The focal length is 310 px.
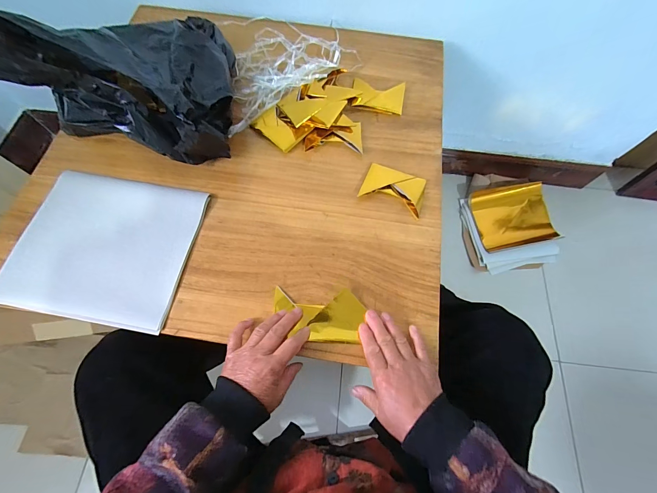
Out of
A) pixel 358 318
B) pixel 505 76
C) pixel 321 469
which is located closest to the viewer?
pixel 321 469

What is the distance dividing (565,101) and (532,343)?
2.236ft

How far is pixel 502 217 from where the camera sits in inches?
39.02

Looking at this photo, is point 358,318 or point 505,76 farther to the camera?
point 505,76

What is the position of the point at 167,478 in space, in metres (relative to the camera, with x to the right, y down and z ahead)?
(-0.150, 0.216, 0.286)

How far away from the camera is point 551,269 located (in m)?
1.26

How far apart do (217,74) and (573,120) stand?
88.9cm

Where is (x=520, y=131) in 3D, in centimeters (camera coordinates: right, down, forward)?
(54.0, -32.5, 86.7)

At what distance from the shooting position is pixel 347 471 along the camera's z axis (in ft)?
1.09

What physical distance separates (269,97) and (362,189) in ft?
0.80

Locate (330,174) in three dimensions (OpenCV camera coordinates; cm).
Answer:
(0.3, -12.2, 51.7)

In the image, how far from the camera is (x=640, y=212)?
1004 mm

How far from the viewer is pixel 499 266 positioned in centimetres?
92.3

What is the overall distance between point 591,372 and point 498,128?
936mm

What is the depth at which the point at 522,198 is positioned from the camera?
0.98m

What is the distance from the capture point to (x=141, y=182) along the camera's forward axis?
1.664 ft

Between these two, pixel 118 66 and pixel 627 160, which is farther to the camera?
pixel 627 160

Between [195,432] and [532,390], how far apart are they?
0.43 metres

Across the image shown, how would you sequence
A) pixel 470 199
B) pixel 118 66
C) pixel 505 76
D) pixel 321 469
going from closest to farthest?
1. pixel 321 469
2. pixel 118 66
3. pixel 505 76
4. pixel 470 199

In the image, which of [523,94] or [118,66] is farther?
[523,94]

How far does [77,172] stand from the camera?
1.668 ft

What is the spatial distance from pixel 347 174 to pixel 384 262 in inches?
6.52

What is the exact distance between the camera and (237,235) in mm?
470
